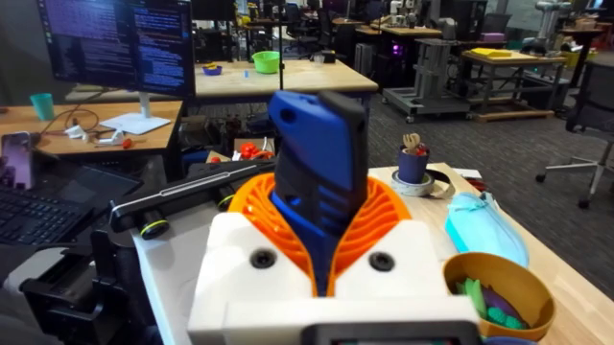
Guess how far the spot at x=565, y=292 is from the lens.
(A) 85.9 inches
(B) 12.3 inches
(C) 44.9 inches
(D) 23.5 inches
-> (D)
